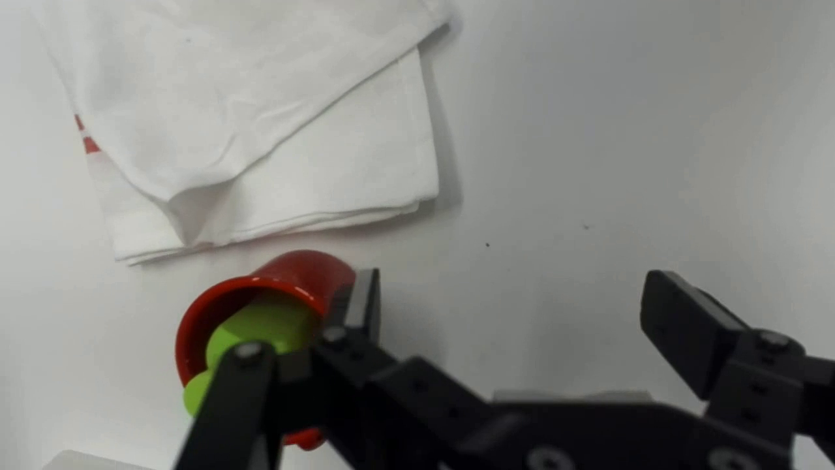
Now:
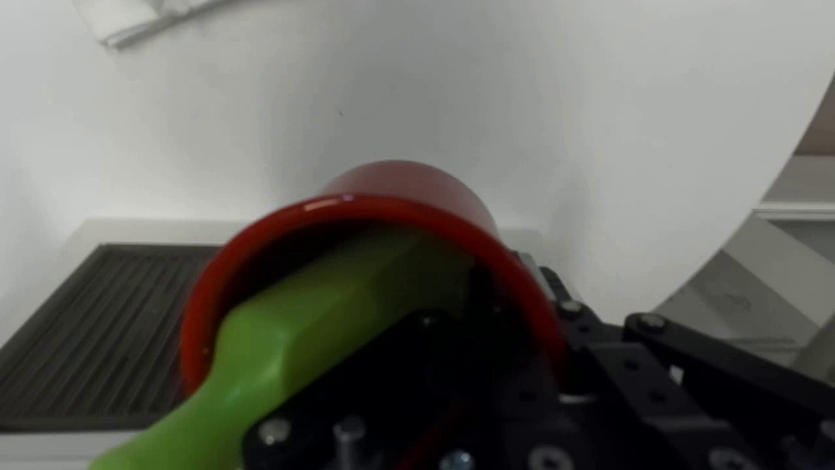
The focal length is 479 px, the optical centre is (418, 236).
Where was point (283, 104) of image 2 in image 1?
hidden
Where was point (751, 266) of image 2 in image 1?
out of view
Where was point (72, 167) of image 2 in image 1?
[56, 389]
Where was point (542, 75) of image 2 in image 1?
hidden
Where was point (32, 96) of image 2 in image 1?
[34, 303]
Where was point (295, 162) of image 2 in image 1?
hidden
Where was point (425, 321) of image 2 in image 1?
on the gripper
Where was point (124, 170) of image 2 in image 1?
[114, 402]
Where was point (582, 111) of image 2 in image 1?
hidden
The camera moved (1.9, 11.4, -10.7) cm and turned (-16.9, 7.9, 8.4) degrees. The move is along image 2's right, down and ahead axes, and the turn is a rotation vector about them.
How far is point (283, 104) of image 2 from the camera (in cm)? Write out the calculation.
Match in image 1: hidden, so can't triangulate
Depth by eye ≈ 42.5 cm
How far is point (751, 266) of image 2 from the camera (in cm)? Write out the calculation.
Match in image 1: out of view, so can't triangulate
Depth by eye ≈ 75.8 cm
